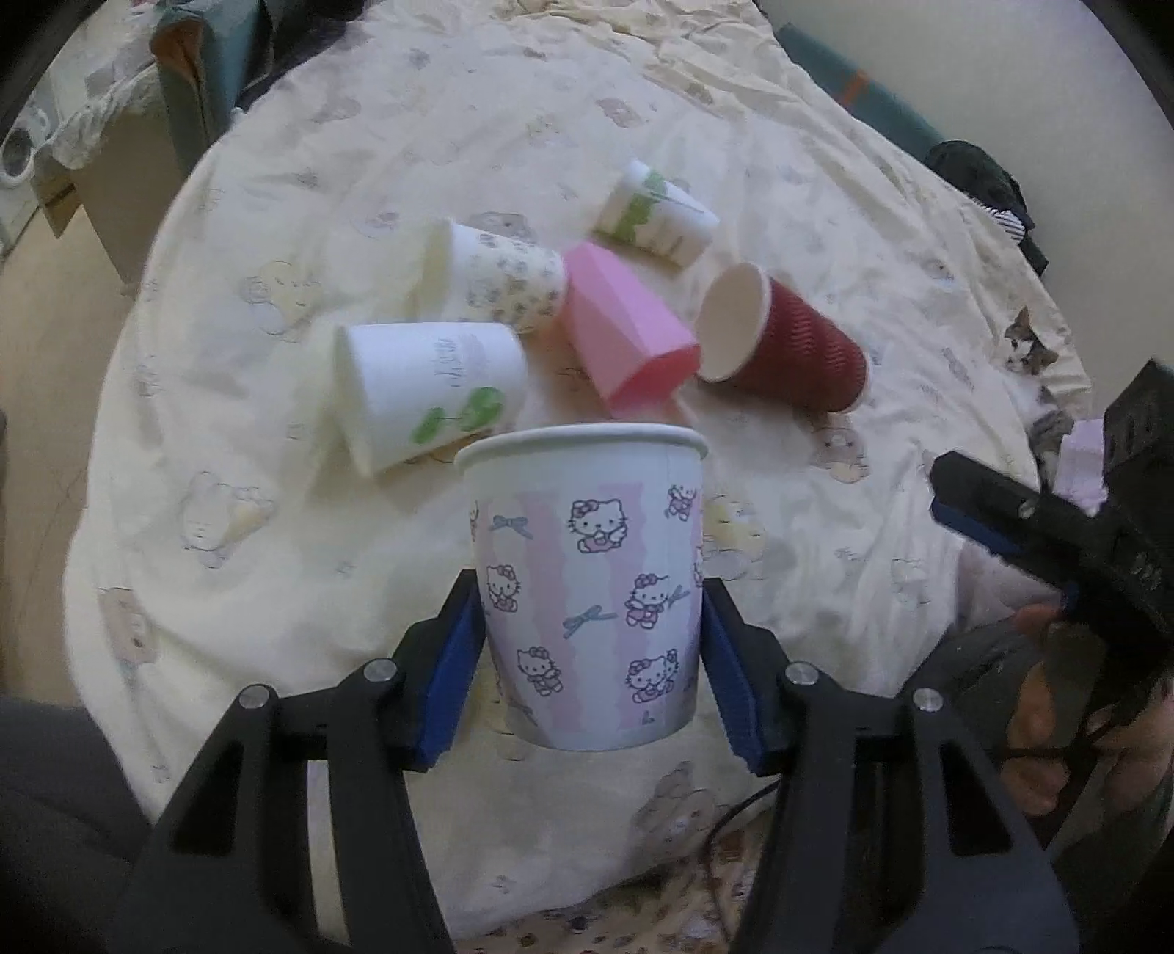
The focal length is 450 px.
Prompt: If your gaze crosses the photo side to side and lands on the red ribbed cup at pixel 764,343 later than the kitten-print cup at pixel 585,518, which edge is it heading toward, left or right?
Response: right

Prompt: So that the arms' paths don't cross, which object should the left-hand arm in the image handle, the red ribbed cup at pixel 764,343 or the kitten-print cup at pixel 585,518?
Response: the kitten-print cup

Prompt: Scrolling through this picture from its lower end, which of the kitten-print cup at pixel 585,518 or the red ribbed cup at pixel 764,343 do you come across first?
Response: the kitten-print cup

